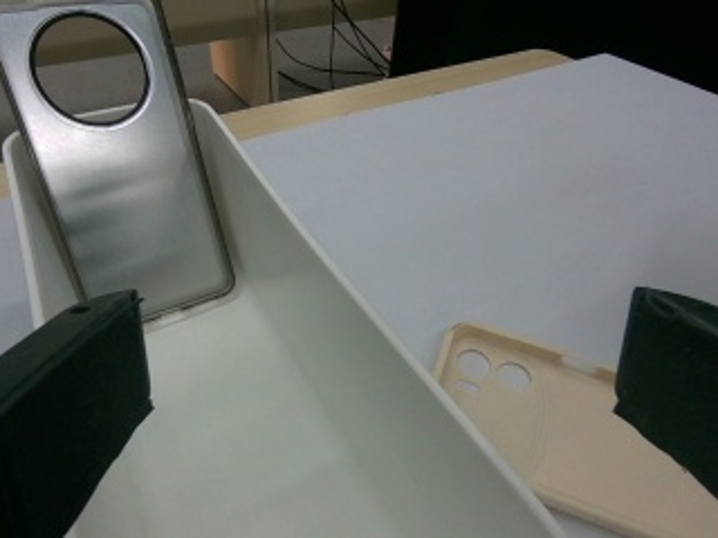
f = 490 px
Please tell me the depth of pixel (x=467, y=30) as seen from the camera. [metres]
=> Estimated at 1.433 m.
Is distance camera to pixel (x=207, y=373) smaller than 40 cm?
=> yes
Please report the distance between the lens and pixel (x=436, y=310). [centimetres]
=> 28.8 cm, roughly.
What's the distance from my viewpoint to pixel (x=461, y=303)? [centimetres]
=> It's roughly 29.2 cm from the lens.
